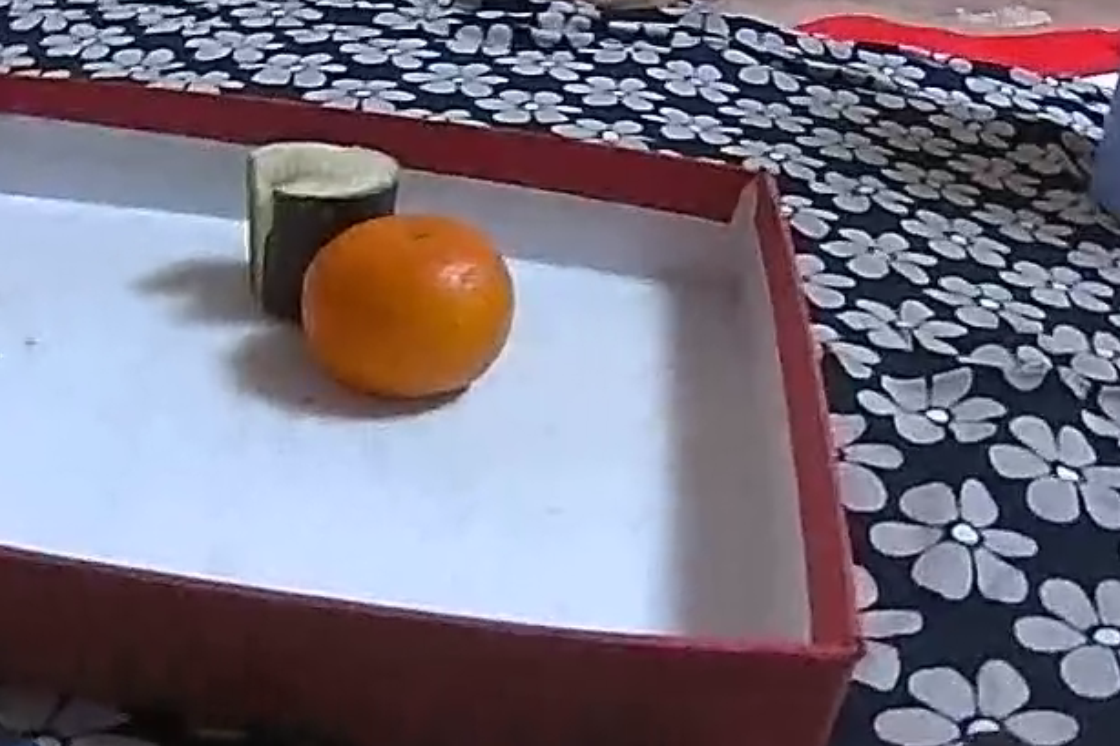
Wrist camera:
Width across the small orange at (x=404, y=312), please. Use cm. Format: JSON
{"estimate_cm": 4.5}

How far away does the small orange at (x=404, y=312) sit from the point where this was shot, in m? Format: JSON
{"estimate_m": 0.276}

